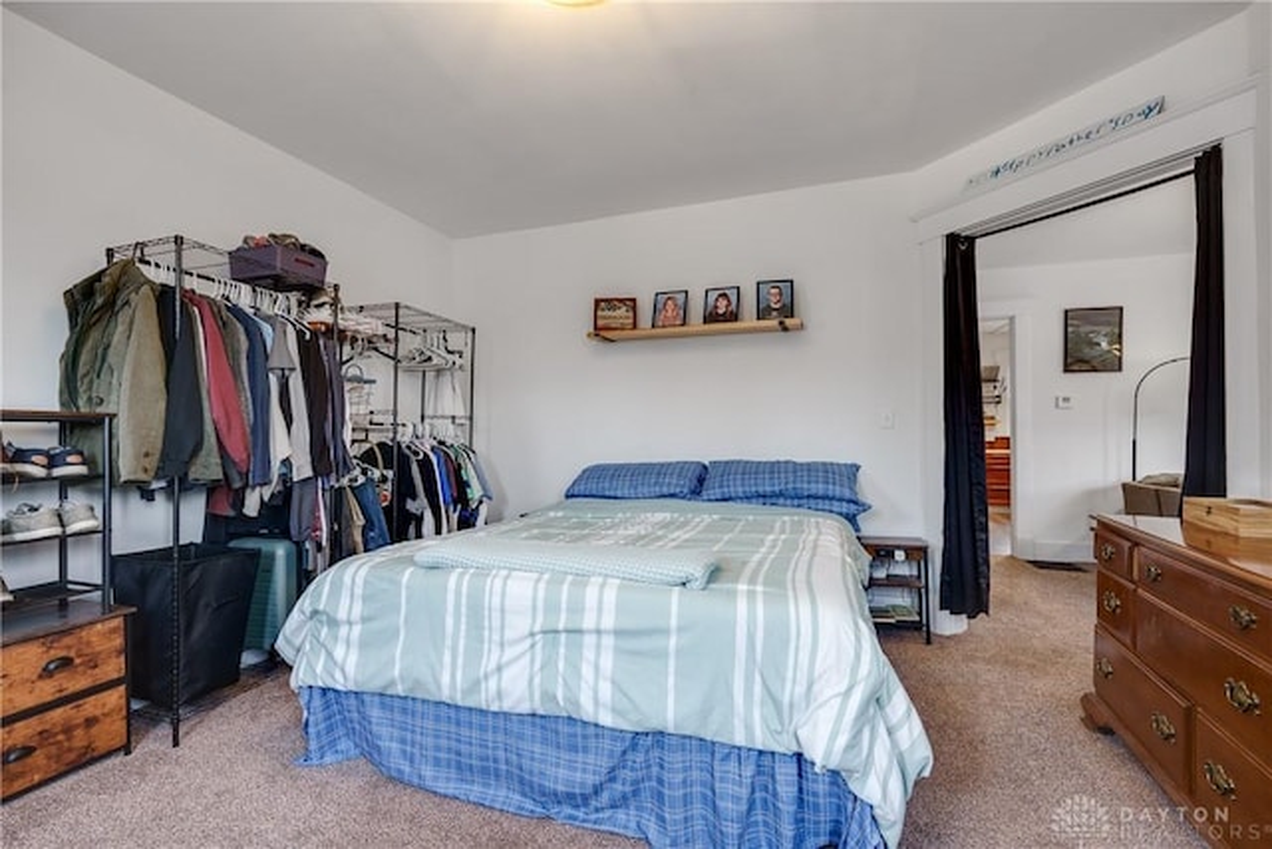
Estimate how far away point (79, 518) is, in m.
1.948
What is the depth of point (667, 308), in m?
3.771
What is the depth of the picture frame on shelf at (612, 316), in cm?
381.8
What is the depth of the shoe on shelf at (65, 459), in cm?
192.5
